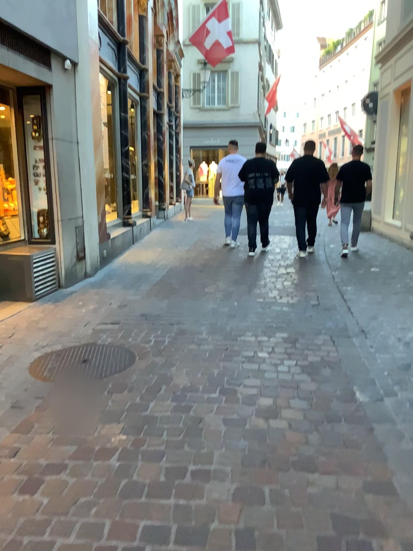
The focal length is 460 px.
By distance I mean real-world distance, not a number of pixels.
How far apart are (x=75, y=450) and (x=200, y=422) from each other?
24.2 inches

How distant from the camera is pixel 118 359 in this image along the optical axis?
10.4ft

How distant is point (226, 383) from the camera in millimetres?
2754

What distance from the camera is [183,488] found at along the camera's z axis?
1816 mm

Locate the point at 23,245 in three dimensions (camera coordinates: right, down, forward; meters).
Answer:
(-1.98, -0.26, 4.97)

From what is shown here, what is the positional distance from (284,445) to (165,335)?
1675mm

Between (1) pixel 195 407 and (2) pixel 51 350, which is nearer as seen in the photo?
(1) pixel 195 407

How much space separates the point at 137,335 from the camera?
364cm

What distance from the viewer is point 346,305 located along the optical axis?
4.37 metres

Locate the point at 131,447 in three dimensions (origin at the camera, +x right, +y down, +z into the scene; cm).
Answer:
(-34, 82, 211)

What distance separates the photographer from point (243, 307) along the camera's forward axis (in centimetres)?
432

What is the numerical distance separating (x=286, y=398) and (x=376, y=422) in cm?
48

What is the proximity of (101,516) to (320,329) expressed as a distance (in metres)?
2.47

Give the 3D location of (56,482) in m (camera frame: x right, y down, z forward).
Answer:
(-0.62, 0.88, 1.88)

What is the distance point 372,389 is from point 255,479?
1.13 meters

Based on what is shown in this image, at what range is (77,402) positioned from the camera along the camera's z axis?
257 centimetres

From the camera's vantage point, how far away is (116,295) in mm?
4848

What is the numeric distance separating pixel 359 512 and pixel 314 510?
0.17 meters

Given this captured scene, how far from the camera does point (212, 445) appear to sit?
6.93 feet
